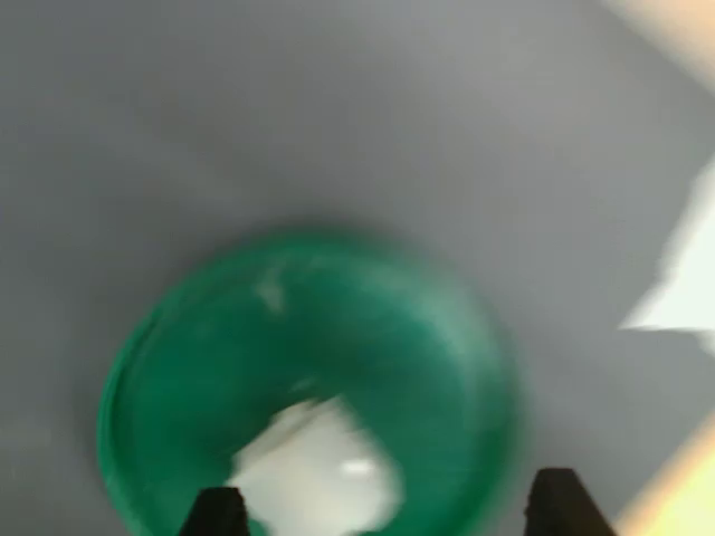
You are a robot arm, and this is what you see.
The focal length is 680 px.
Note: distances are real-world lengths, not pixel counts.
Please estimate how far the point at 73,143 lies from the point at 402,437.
About 3.9 inches

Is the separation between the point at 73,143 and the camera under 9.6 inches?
Yep

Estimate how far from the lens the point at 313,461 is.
About 6.5 inches

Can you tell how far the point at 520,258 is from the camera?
About 6.1 inches

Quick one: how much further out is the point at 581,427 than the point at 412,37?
About 1.3 inches

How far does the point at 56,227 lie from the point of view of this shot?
About 5.7 inches

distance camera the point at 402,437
About 6.5 inches

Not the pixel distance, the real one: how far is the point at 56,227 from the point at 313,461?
About 3.1 inches

